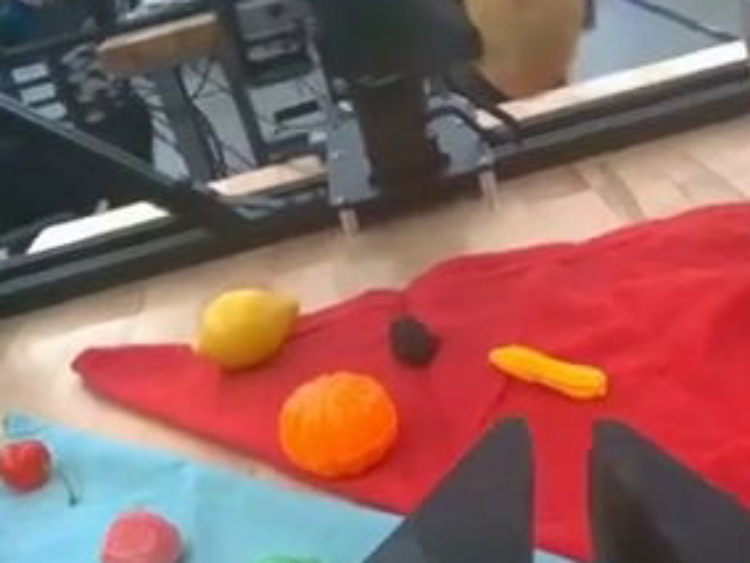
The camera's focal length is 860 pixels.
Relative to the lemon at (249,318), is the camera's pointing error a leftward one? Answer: no
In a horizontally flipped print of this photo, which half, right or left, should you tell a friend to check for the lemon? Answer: right
